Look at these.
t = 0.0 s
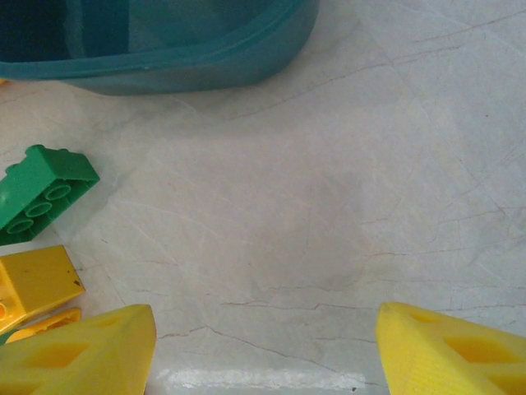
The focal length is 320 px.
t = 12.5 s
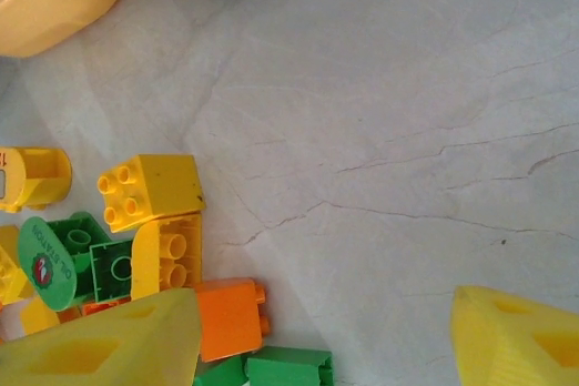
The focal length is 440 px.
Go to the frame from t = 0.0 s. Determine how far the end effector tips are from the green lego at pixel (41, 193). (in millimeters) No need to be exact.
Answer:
roughly 145mm
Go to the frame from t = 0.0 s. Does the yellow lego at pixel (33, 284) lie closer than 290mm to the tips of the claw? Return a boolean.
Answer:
true
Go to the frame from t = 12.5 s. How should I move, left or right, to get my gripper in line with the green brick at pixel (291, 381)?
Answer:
left
